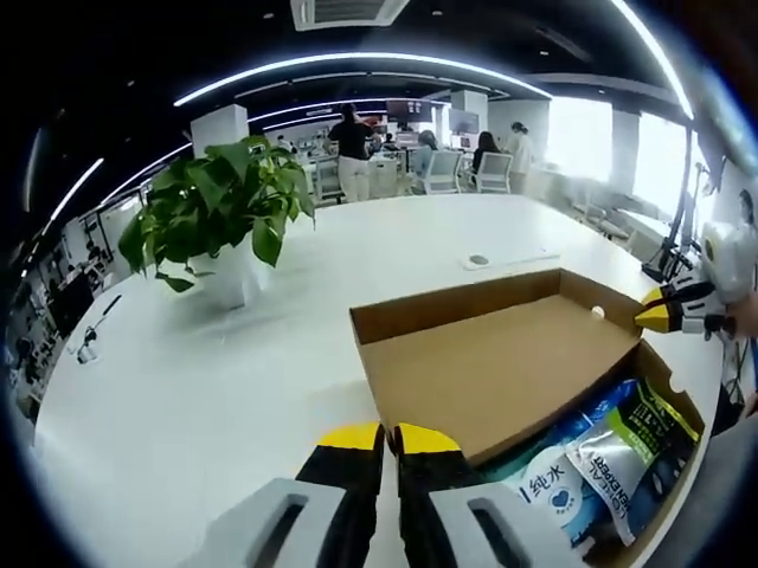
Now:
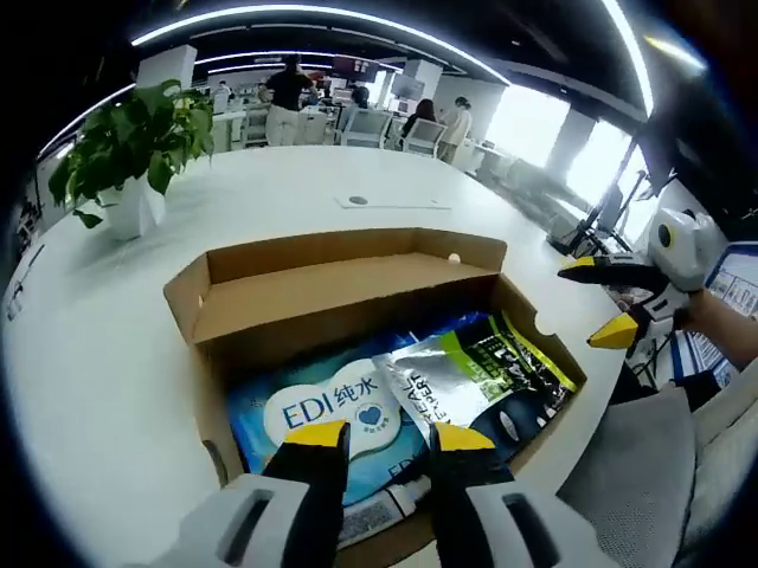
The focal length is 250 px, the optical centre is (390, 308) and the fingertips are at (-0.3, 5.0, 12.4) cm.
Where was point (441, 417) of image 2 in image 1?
[615, 488]
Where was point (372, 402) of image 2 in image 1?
[561, 487]
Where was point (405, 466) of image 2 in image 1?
[582, 533]
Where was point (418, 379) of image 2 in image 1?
[599, 459]
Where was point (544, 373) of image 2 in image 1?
[677, 429]
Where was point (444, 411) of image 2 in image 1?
[617, 482]
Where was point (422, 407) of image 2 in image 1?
[603, 484]
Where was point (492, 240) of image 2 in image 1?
[630, 300]
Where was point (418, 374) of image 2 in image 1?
[598, 455]
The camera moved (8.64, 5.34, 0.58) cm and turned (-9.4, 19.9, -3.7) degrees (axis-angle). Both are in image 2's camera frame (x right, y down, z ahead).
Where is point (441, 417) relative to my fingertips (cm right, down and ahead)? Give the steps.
Match in image 1: (615, 488)
Lens distortion: too large to triangulate
Estimated depth ~ 15.6 cm
Right of the camera ~ 3.4 cm
Down from the camera ~ 7.4 cm
Offset = (right, down, depth) - fingertips = (3.4, 7.4, 15.6) - (-0.3, 5.0, 12.4) = (3.7, 2.4, 3.2) cm
Between the fingers? no
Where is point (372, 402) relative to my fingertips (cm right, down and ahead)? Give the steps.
Match in image 1: (561, 487)
Lens distortion: too large to triangulate
Estimated depth ~ 17.6 cm
Right of the camera ~ -1.3 cm
Down from the camera ~ 7.0 cm
Offset = (right, down, depth) - fingertips = (-1.3, 7.0, 17.6) - (-0.3, 5.0, 12.4) = (-1.0, 2.0, 5.2) cm
Between the fingers? no
